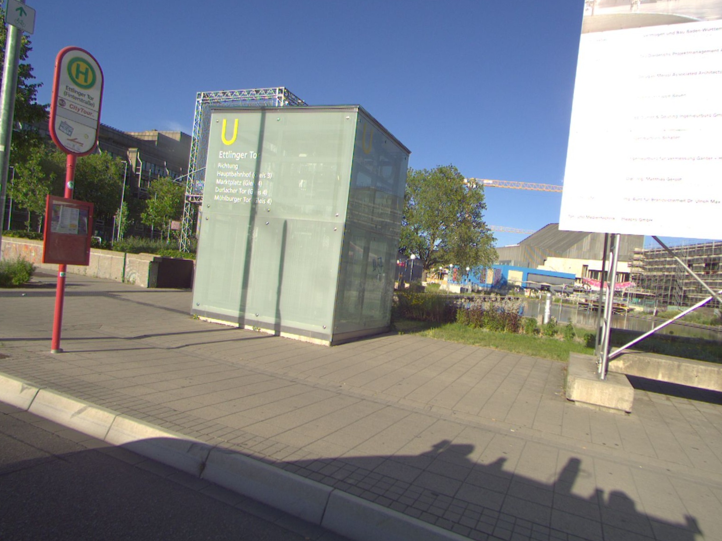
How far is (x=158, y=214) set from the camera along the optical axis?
4610 centimetres

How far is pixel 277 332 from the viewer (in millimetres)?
8772

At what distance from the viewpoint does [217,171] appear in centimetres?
955

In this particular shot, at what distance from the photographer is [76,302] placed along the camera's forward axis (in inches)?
403

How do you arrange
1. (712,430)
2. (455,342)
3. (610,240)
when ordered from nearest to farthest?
(712,430)
(610,240)
(455,342)

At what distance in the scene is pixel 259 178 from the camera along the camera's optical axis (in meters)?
9.06

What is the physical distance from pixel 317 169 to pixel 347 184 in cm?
70

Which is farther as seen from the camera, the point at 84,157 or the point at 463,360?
the point at 463,360

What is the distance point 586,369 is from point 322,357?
13.4 ft

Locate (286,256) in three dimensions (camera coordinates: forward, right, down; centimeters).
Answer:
(873, -140, -26)

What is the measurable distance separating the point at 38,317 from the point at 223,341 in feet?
10.2

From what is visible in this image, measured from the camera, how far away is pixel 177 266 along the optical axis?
1565cm

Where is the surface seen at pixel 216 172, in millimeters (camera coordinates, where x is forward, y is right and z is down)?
(9520, -2924, -1906)

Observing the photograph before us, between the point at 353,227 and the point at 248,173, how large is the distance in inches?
95.1

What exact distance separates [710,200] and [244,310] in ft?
25.2

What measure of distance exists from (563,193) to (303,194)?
4552 millimetres

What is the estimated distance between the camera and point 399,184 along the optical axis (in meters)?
10.4

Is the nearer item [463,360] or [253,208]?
[463,360]

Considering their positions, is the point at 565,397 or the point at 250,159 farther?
the point at 250,159

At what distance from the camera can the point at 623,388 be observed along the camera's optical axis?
19.0 ft

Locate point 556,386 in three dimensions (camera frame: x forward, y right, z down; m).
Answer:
(7.01, 3.06, 1.75)

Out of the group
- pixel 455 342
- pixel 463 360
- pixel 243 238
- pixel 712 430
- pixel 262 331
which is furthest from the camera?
pixel 455 342

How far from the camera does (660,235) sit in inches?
231
